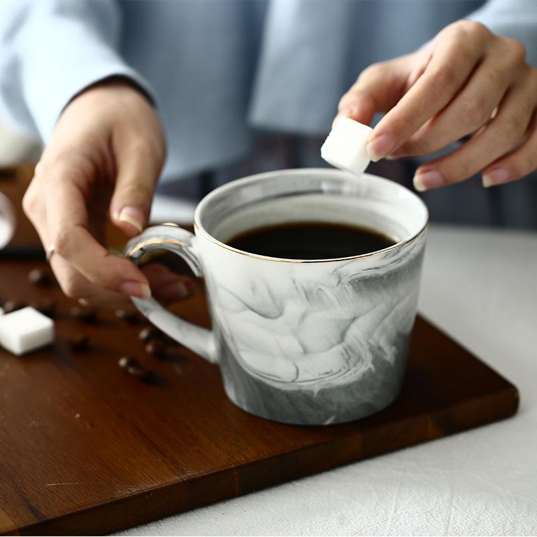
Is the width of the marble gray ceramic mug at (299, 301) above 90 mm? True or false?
true
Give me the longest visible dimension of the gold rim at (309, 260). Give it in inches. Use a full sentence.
In the real world, the longest dimension of the gold rim at (309, 260) is about 3.4 in.
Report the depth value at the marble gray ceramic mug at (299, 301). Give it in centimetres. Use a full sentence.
The depth of the marble gray ceramic mug at (299, 301) is 44.7 cm.
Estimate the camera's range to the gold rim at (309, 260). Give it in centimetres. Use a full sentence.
The range from the camera to the gold rim at (309, 260) is 43.8 cm.
